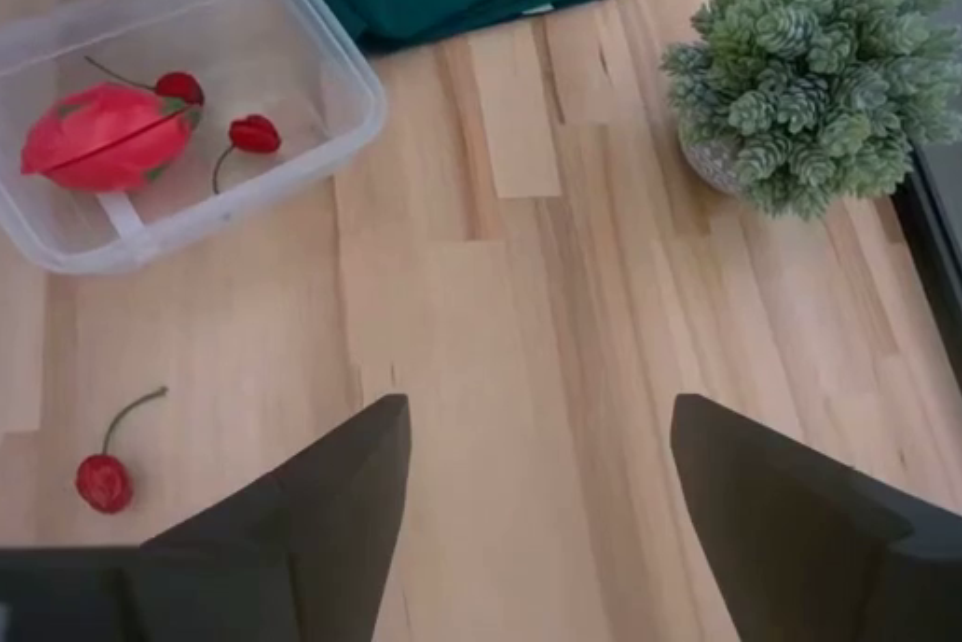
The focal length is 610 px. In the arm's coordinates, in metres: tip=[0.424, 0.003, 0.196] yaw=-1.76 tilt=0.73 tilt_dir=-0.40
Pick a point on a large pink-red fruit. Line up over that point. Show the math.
Large pink-red fruit: pixel (103, 137)
Where the gripper would land: (436, 489)
Offset right in the image ≈ -0.157 m
Offset up in the image ≈ 0.140 m
Image right, in the arm's axes = (cos(yaw), sin(yaw)) = (cos(-1.76), sin(-1.76)) = (-0.188, -0.982)
Image up, in the arm's axes = (-sin(yaw), cos(yaw)) = (0.982, -0.188)
Move = offset right · image right + offset up · image up = -0.157 · (-0.188, -0.982) + 0.140 · (0.982, -0.188) = (0.167, 0.128) m
Target = tip + move = (0.424, 0.003) + (0.167, 0.128) = (0.591, 0.131) m
Distance to move = √(0.167² + 0.128²) = 0.210 m
Lined up before the move (within 0.02 m)? 0.210 ≥ 0.02, so no
